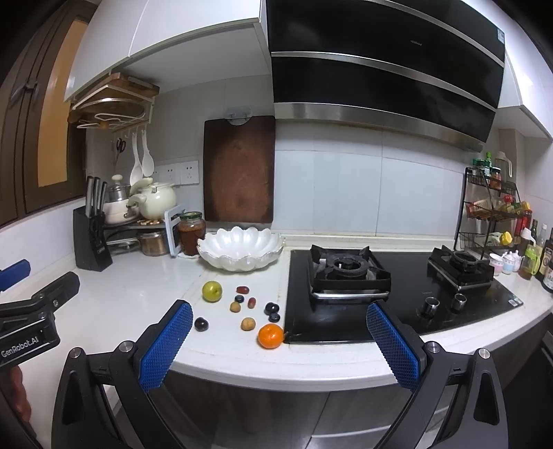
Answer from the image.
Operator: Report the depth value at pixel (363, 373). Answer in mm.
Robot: 274
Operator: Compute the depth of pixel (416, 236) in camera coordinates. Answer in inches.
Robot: 30
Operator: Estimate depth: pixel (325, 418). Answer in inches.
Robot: 13
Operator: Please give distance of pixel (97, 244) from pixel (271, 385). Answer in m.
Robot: 0.71
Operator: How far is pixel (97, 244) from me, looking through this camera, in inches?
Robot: 21
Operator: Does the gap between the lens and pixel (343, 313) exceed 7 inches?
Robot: yep
